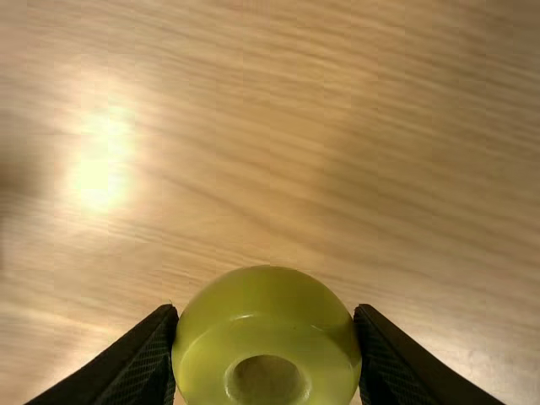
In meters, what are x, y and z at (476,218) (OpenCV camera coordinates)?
(0.116, 0.008, 0.177)

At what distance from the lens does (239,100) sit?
0.525 feet

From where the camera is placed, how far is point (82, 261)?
0.190m

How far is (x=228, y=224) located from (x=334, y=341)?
113 mm

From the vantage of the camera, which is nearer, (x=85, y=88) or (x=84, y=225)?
(x=85, y=88)

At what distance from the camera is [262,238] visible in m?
0.183

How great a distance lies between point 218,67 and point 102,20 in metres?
0.057

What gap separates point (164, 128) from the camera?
0.542 feet

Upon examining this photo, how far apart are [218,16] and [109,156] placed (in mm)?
88

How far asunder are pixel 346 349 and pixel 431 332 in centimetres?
15.6

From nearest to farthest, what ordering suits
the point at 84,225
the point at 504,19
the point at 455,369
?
1. the point at 504,19
2. the point at 84,225
3. the point at 455,369

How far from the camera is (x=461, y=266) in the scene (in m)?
0.187

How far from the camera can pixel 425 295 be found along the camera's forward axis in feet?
0.635

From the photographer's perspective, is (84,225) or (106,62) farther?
(84,225)

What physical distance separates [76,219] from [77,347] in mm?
91

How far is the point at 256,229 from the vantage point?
7.16 inches

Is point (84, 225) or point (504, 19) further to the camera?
point (84, 225)

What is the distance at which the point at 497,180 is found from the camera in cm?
17.0

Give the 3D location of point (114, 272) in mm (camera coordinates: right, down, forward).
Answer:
(-89, 40, 192)

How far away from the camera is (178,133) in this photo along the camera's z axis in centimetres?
16.6

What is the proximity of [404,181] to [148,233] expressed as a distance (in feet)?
0.466

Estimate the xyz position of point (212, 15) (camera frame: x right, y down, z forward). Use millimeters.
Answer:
(-24, -86, 148)

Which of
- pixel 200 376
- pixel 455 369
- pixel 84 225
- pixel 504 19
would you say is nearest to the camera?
pixel 200 376
